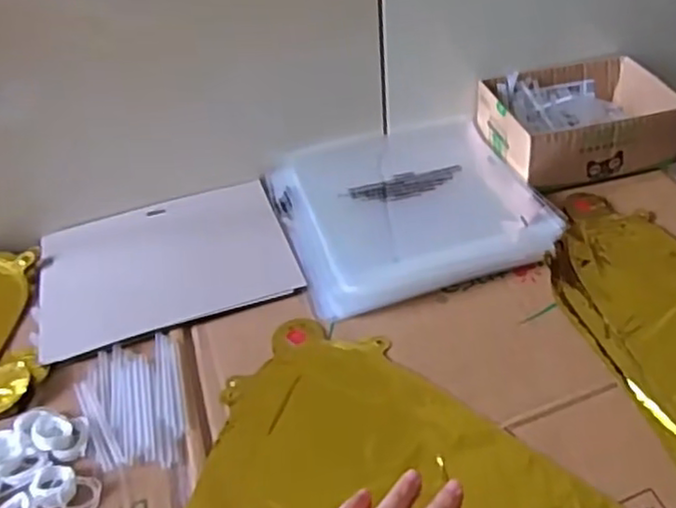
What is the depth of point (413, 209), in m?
0.647
